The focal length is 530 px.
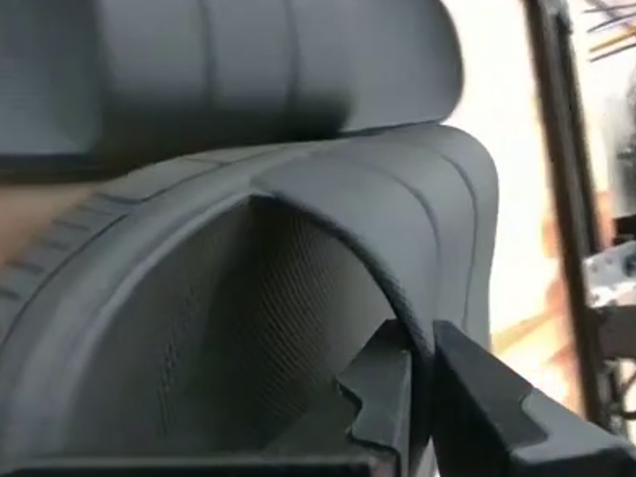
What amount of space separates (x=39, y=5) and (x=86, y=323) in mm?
80

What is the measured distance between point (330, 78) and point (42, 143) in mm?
74

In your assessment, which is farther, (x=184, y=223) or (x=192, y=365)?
(x=192, y=365)

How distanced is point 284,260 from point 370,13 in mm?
127

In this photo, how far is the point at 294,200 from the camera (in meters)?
0.092

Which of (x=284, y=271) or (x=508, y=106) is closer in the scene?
(x=284, y=271)

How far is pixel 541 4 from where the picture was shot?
498 mm

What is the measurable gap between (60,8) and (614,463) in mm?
130

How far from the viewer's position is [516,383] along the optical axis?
0.072 m

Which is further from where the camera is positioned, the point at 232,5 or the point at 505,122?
the point at 505,122

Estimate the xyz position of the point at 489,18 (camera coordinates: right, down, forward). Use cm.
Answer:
(14.8, -18.9, 44.3)

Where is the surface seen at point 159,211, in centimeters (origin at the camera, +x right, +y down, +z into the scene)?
(-2.6, -0.4, 9.1)

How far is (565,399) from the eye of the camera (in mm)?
468

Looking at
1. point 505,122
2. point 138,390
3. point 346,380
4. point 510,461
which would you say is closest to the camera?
point 510,461

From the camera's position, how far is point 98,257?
3.32 inches

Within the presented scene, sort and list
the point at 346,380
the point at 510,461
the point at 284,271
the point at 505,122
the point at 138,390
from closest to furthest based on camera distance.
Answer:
the point at 510,461 < the point at 346,380 < the point at 138,390 < the point at 284,271 < the point at 505,122

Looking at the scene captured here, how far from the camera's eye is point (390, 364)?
81 millimetres

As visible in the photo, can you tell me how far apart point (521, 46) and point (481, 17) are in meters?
0.071

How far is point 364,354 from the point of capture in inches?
3.37

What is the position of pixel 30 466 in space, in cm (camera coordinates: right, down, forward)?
(-1.9, 1.5, 3.6)

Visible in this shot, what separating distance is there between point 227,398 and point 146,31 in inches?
3.35

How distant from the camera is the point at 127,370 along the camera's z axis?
0.095 m

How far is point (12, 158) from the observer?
12.3 cm
